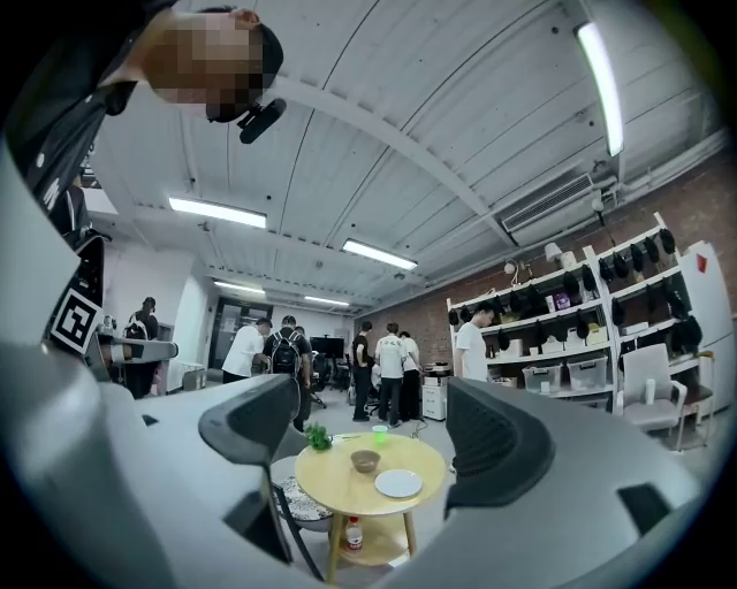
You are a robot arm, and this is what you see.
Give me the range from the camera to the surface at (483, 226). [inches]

89.0

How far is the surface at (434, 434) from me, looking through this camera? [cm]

199.5

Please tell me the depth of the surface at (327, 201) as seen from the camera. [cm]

202.2

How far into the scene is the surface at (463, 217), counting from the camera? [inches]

85.1

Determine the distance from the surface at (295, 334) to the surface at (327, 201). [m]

1.715

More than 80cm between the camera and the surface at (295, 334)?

Yes

